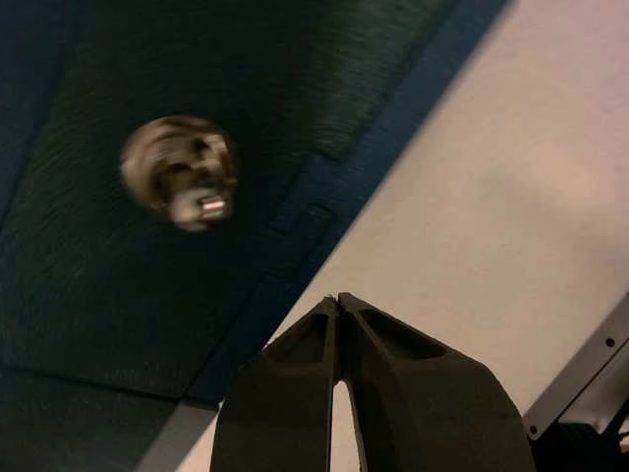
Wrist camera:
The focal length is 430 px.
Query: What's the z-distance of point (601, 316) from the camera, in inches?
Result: 11 inches
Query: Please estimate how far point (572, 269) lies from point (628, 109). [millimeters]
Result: 93 millimeters
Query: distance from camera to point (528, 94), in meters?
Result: 0.18 meters
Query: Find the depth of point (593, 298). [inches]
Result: 11 inches
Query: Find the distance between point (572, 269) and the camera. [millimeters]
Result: 247 millimeters
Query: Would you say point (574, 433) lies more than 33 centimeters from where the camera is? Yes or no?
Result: yes
